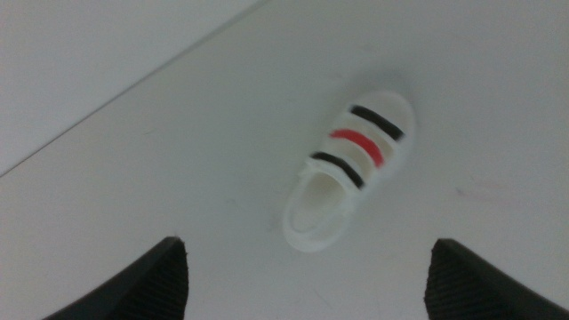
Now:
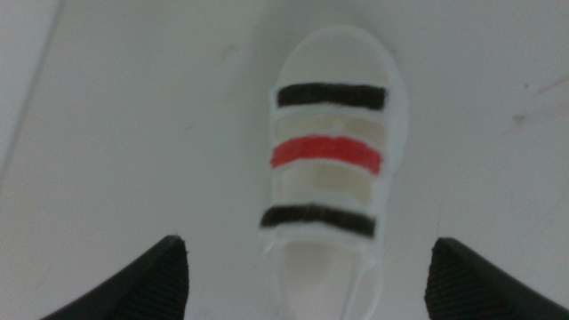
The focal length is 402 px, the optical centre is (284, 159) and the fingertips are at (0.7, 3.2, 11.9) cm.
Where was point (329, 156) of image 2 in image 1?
[361, 145]
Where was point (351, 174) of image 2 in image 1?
[364, 158]
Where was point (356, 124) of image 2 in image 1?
[381, 141]
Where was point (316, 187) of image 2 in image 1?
[346, 154]
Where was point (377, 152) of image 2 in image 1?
[383, 158]
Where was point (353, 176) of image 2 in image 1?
[365, 160]
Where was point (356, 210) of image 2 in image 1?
[360, 174]
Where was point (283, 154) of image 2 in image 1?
[338, 132]
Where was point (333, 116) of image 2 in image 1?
[372, 131]
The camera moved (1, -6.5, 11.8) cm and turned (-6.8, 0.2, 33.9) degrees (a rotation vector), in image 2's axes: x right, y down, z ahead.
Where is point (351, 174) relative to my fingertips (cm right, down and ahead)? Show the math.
Match in image 1: (364, 158)
Lens distortion: small
With the camera's turn undone = (364, 158) rotated by (6.8, -0.2, -33.9) degrees = (336, 68)
Shift in y = 68 − 174 = -106 px
Pixels from centre = 68 − 159 = -91 px
Depth = (focal length × move down − pixels from centre × move ahead) / shift = (402 × (-6.5) − (-91) × 11.8) / (-106) = (-2613 − (-1073.8)) / (-106) = -1539.2 / (-106) = 14.5 cm
Right of the camera = (x − centre x) × depth / focal length = (351 − 284) × 14.5 / 402 = 2.4 cm
Down from the camera = (y − centre y) × depth / focal length = (174 − 159) × 14.5 / 402 = 0.5 cm
Offset = (right, down, depth) − fingertips = (2.4, 0.5, 14.5) − (0.7, 3.2, 11.9) = (1.7, -2.7, 2.6) cm
Between the fingers? no
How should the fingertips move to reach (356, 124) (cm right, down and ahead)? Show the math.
Match in image 1: (381, 141)
Lens distortion: small
With the camera's turn undone = (381, 141) rotated by (6.8, -0.2, -33.9) degrees = (341, 43)
Shift in y = 43 − 124 = -81 px
Pixels from centre = 43 − 159 = -116 px
Depth = (focal length × move down − pixels from centre × move ahead) / shift = (402 × (-6.5) − (-116) × 11.8) / (-81) = (-2613 − (-1368.8)) / (-81) = -1244.2 / (-81) = 15.4 cm
Right of the camera = (x − centre x) × depth / focal length = (356 − 284) × 15.4 / 402 = 2.8 cm
Down from the camera = (y − centre y) × depth / focal length = (124 − 159) × 15.4 / 402 = -1.3 cm
Offset = (right, down, depth) − fingertips = (2.8, -1.3, 15.4) − (0.7, 3.2, 11.9) = (2.1, -4.5, 3.5) cm
Between the fingers? no
